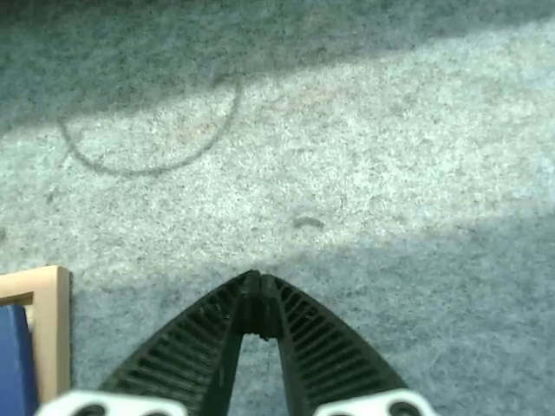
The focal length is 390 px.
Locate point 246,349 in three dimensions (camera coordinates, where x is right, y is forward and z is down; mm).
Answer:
(-15, 150, 54)

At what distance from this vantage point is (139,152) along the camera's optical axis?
184 mm

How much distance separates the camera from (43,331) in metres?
0.150

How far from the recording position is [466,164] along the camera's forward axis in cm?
16.8

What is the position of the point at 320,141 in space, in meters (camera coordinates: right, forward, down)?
(0.015, 0.178, -0.030)

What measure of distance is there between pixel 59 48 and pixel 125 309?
0.489 ft

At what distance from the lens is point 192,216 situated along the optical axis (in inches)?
6.71

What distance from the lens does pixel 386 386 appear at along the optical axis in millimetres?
77

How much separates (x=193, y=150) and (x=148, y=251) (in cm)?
5.0

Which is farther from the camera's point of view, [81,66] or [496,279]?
[81,66]

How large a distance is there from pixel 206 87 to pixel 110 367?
0.433 ft

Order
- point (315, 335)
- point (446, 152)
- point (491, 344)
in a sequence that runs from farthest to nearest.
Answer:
point (446, 152)
point (491, 344)
point (315, 335)

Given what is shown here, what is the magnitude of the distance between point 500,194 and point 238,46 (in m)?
0.143

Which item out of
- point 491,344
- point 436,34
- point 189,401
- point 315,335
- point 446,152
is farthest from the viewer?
point 436,34

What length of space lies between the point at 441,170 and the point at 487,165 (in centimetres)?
1.9

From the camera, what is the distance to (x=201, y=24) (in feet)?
0.682

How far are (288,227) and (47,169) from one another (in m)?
0.118

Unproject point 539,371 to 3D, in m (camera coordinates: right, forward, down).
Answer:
(0.090, 0.139, 0.058)

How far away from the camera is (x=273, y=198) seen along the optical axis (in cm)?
17.0

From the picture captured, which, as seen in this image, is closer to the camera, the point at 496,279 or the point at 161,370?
the point at 161,370

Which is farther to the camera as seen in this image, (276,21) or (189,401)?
(276,21)

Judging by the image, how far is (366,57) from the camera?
0.192m

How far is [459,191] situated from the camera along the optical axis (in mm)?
164
